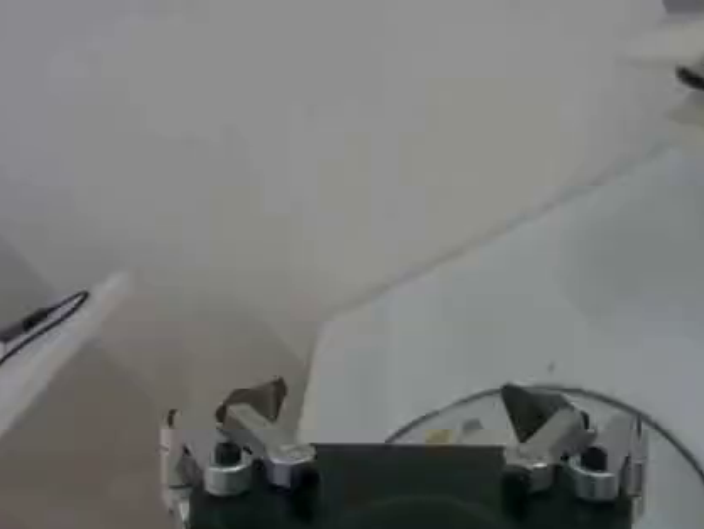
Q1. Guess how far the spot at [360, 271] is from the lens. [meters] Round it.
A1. 0.73 m

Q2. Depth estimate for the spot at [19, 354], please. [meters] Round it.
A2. 0.53 m

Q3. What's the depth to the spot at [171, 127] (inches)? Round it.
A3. 26 in

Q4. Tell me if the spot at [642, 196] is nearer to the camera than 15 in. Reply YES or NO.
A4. NO

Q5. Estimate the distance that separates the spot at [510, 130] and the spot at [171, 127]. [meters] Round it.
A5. 0.40 m

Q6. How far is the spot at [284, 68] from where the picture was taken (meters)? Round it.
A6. 0.63 m

